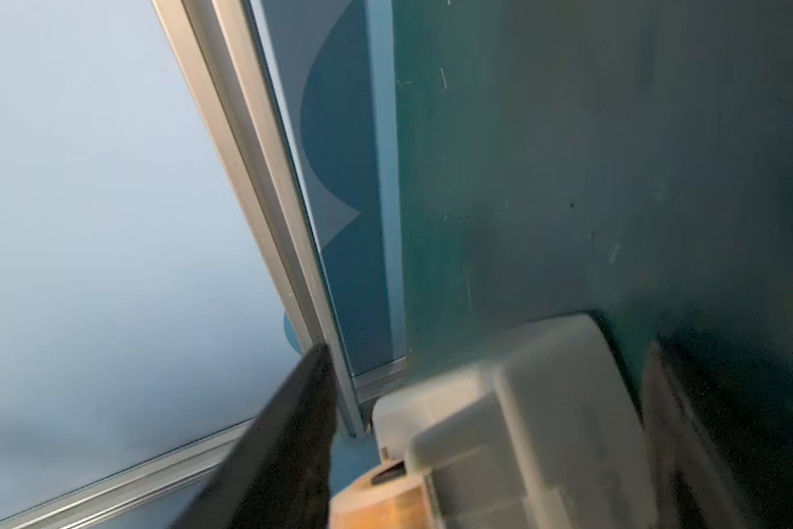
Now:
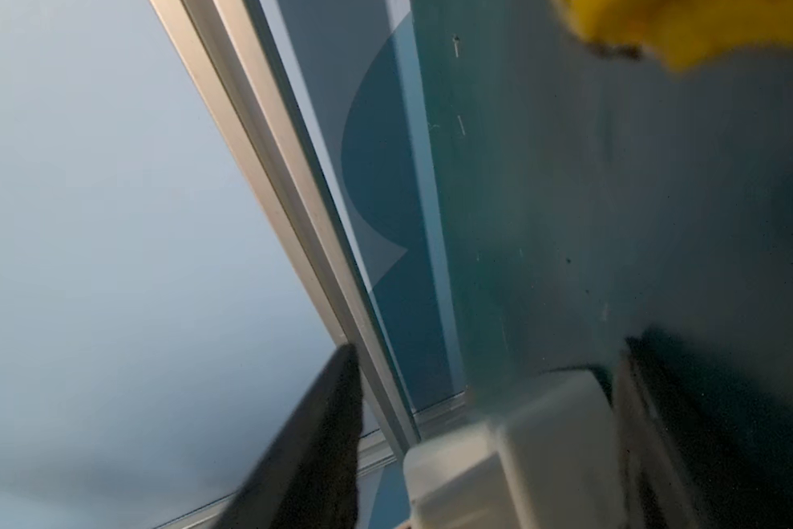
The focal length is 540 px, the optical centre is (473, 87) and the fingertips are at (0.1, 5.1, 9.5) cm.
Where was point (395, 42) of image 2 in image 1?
out of view
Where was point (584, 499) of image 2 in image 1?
[582, 436]
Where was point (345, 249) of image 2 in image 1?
[302, 205]
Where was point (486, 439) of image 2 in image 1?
[478, 381]
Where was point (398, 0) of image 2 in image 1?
out of view
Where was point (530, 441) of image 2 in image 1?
[527, 382]
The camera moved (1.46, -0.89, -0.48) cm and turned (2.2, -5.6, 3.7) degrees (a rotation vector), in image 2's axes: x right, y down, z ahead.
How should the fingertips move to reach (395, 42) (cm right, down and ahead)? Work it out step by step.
In image 1: out of view, so can't triangulate
Depth ≈ 34.6 cm
Right of the camera ≈ -5.0 cm
Down from the camera ≈ -2.7 cm
Offset = (right, down, depth) - fingertips = (-5.0, -2.7, 34.6) - (0.1, 5.1, 9.5) = (-5.1, -7.8, 25.1) cm
Would closing now pinch that exact spot? no
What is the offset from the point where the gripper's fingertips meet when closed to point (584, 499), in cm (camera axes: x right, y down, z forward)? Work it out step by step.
In image 1: (582, 436)
Lens distortion: small
Without the rotation = (582, 436) rotated by (-2.2, 5.6, -3.7) degrees = (666, 466)
Parallax in x = 666 - 584 = 82 px
Pixels from centre = 666 - 473 = 193 px
Depth = (focal length · move right - pixels from centre · move ahead) / parallax = (540 · 1.46 - 193 · (-0.48)) / 82 = (788.4 - (-92.64)) / 82 = 881.04 / 82 = 10.7 cm
Right of the camera ≈ 2.2 cm
Down from the camera ≈ 7.6 cm
Offset = (right, down, depth) - fingertips = (2.2, 7.6, 10.7) - (0.1, 5.1, 9.5) = (2.1, 2.5, 1.2) cm
Would closing now pinch that exact spot? no
